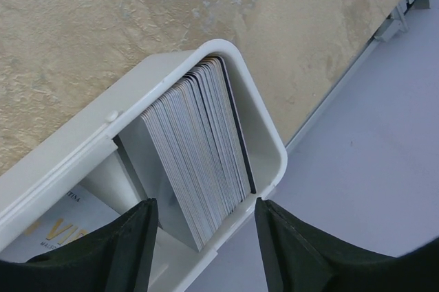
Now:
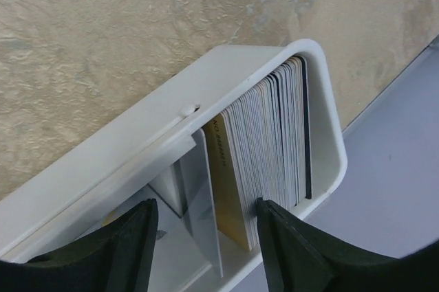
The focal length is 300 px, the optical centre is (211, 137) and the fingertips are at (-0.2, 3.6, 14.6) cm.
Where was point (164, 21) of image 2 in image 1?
[114, 28]
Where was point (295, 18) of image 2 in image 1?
[240, 19]
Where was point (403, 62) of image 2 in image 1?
[351, 53]
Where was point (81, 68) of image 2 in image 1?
[37, 77]
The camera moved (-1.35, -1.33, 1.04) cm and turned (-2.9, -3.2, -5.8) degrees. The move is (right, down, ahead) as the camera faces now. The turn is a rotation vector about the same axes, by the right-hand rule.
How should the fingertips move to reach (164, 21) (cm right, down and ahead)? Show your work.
In image 1: (114, 28)
Lens distortion: small
With the camera's turn undone = (114, 28) rotated by (2.9, 3.2, 5.8) degrees = (143, 4)
Shift in x = 143 - 164 = -21 px
Pixels from centre = 143 - 211 = -68 px
Depth = (focal length * move right - pixels from centre * move ahead) / shift = (300 * (-1.35) - (-68) * 1.04) / (-21) = (-405 - (-70.72)) / (-21) = -334.28 / (-21) = 15.9 cm
Right of the camera = (x - centre x) * depth / focal length = (164 - 211) * 15.9 / 300 = -2.5 cm
Down from the camera = (y - centre y) * depth / focal length = (21 - 137) * 15.9 / 300 = -6.1 cm
From the fingertips = (right, down, depth) - fingertips = (-2.5, -6.1, 15.9) - (-0.2, 3.6, 14.6) = (-2.3, -9.7, 1.3) cm
Between the fingers? no
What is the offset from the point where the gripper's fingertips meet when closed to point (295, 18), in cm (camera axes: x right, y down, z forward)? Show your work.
In image 1: (240, 19)
Lens distortion: small
With the camera's turn undone = (240, 19) rotated by (2.9, 3.2, 5.8) degrees = (271, 5)
Shift in x = 271 - 295 = -24 px
Pixels from centre = 271 - 211 = 60 px
Depth = (focal length * move right - pixels from centre * move ahead) / shift = (300 * (-1.35) - 60 * 1.04) / (-24) = (-405 - 62.4) / (-24) = -467.4 / (-24) = 19.5 cm
Right of the camera = (x - centre x) * depth / focal length = (295 - 211) * 19.5 / 300 = 5.5 cm
Down from the camera = (y - centre y) * depth / focal length = (18 - 137) * 19.5 / 300 = -7.7 cm
From the fingertips = (right, down, depth) - fingertips = (5.5, -7.7, 19.5) - (-0.2, 3.6, 14.6) = (5.7, -11.3, 4.9) cm
Between the fingers? no
